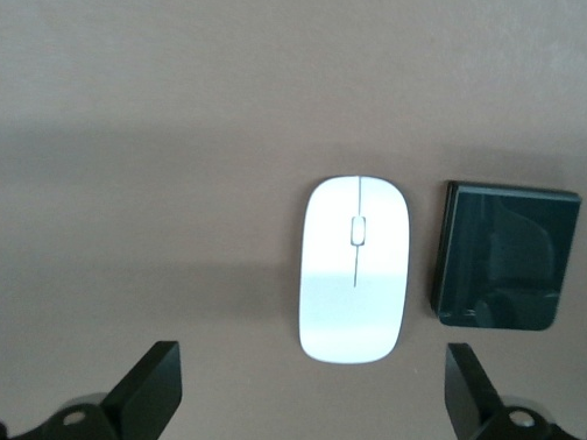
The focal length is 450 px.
[INFO] fingers to the white mouse at [353, 269] forward along the tool axis (cm): 7.4
[INFO] fingers to the black phone at [509, 256] forward along the tool axis (cm): 8.9
[INFO] lateral correction for the black phone at [509, 256] (cm; count left as positive): -10.4
